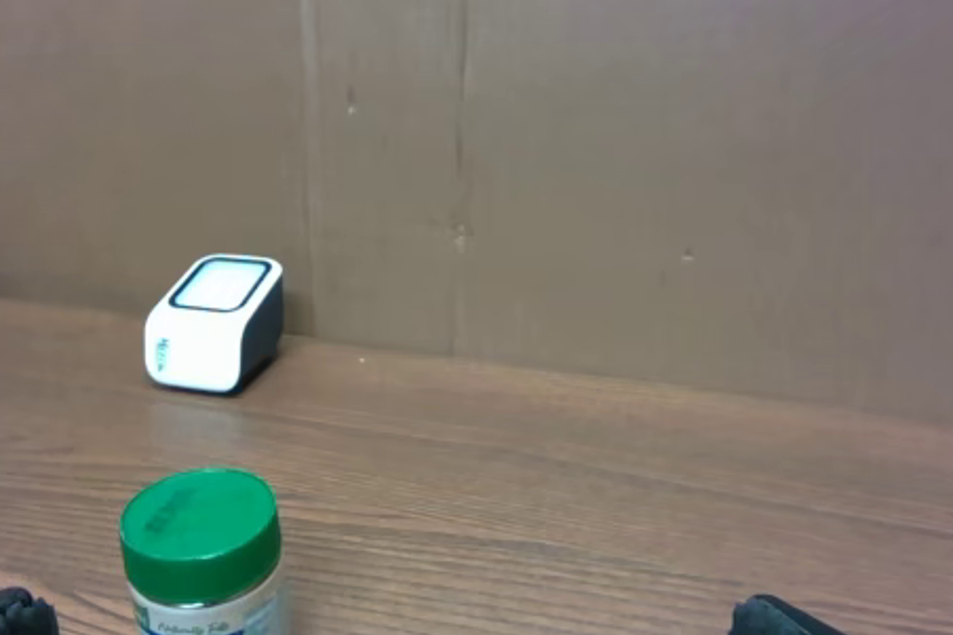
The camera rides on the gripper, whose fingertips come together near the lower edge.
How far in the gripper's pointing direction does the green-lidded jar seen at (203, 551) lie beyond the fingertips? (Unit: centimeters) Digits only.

14

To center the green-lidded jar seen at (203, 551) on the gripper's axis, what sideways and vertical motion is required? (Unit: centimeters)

left 8; down 10

